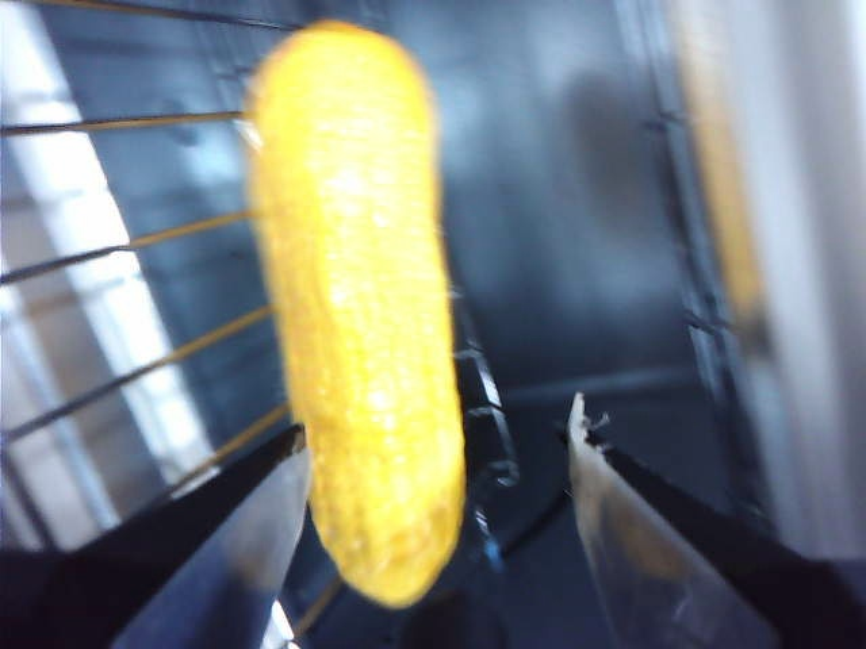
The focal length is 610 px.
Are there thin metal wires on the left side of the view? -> Yes, several thin wires run across the left side.
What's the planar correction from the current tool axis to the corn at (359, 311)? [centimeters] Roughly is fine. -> left 2, then up 3
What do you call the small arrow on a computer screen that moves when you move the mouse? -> The cursor, or pointer
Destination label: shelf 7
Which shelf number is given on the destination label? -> Shelf 7
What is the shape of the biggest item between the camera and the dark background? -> It is long and roughly cylindrical, with rounded ends.
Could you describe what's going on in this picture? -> A bright yellow item that looks like an ear of corn is seen close up, with the two tips of a gripper reaching in from the bottom. Behind it are thin metal wires, like those of a rack, and dark, shiny surfaces. The picture is rather blurry and has bright light on the left.
